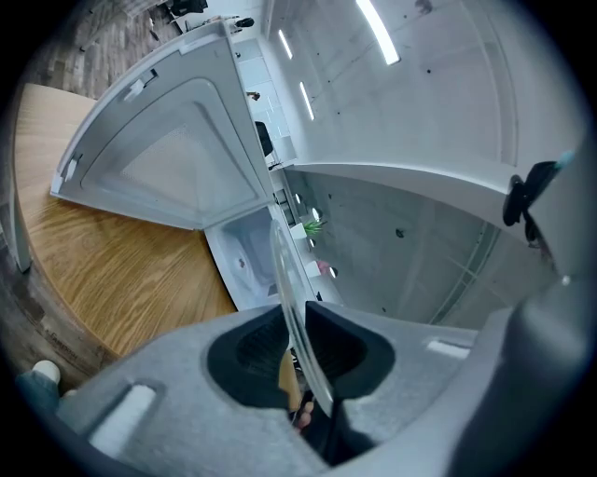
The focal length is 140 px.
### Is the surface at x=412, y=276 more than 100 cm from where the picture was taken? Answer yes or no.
yes

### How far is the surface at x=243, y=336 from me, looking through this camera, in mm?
57 mm

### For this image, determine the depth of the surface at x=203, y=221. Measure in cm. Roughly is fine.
32 cm

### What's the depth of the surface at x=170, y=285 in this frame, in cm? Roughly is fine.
21 cm

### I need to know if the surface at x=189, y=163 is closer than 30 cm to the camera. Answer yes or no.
yes

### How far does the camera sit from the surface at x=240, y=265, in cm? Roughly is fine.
49 cm

